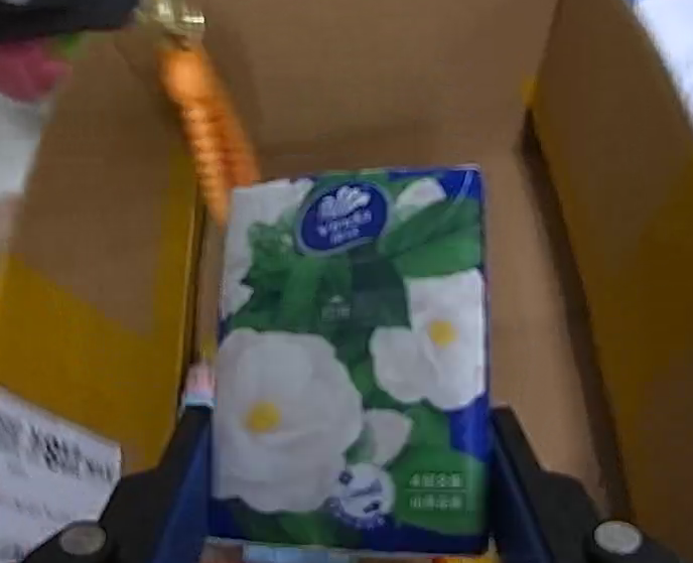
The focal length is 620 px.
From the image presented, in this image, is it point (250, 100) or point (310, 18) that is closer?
point (310, 18)

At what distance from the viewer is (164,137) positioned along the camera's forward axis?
314 mm

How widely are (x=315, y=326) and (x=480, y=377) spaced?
0.030m

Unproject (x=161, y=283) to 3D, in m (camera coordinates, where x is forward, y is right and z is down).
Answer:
(0.300, -0.092, 0.001)

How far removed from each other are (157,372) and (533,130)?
0.242 m

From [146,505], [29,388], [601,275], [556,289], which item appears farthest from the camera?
[556,289]

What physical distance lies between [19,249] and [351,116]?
192 mm

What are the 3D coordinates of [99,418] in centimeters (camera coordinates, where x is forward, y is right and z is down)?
(23.7, -10.1, 5.7)

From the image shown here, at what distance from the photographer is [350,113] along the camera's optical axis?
32.9 cm

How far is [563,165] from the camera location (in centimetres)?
28.3

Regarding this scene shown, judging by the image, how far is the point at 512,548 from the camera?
0.088 meters

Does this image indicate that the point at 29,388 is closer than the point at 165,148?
Yes

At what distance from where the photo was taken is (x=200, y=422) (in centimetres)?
10.7

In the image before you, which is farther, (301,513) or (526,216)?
(526,216)

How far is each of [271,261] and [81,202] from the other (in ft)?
0.534

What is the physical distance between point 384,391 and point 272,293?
0.028 meters

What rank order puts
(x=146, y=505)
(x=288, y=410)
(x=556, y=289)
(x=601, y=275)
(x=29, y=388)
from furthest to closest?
(x=556, y=289), (x=601, y=275), (x=29, y=388), (x=288, y=410), (x=146, y=505)

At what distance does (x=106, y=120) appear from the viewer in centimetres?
26.4

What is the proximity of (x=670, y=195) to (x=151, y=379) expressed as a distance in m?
0.233

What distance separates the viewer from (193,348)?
1.060 ft

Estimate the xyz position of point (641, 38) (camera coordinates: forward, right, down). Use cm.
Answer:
(18.9, 10.4, -8.4)

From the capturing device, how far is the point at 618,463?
0.813 ft

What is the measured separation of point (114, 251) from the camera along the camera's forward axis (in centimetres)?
26.4
